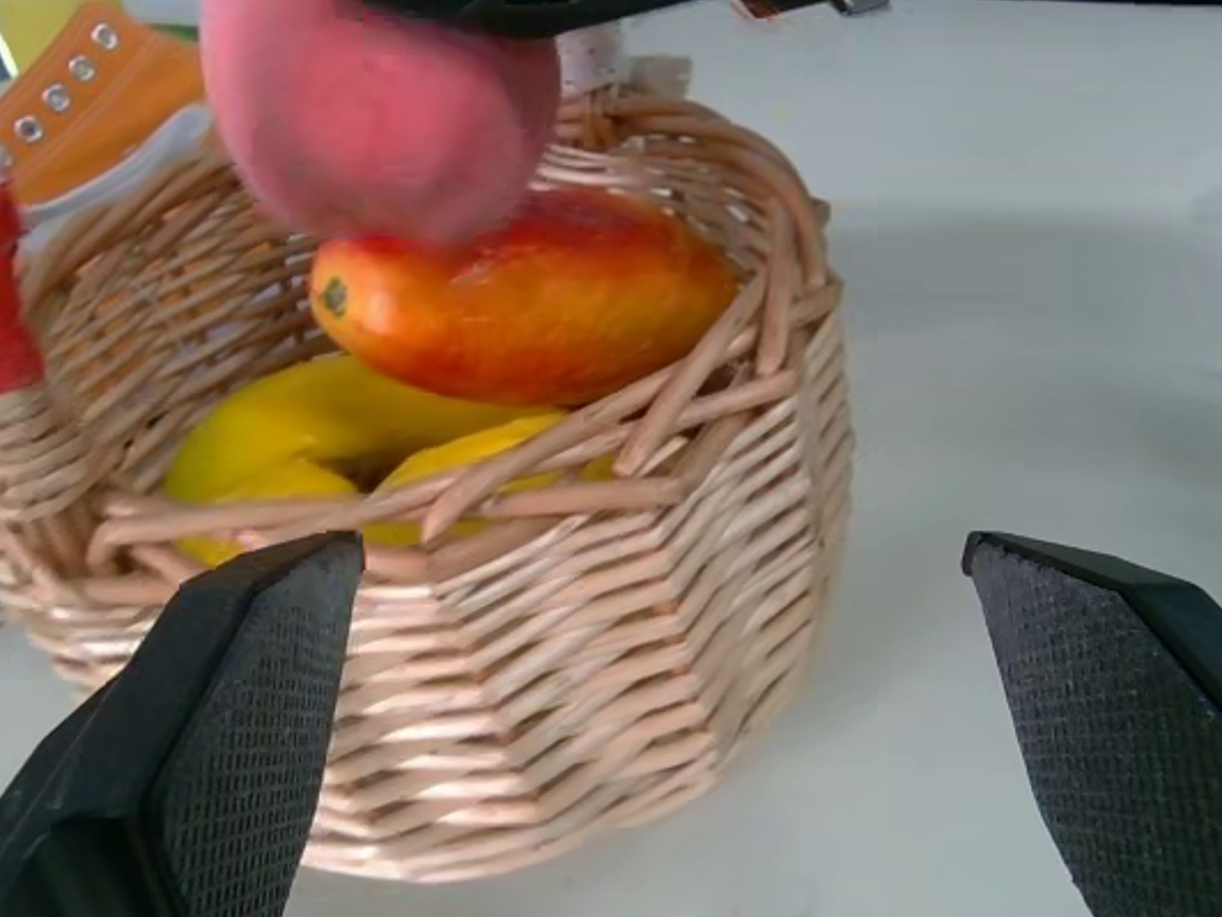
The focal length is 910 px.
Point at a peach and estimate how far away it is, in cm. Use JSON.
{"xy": [380, 83], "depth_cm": 14.5}
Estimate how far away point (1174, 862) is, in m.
0.068
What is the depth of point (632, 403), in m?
0.150
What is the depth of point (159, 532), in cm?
14.1
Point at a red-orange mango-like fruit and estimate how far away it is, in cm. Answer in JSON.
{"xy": [527, 299], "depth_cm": 19.2}
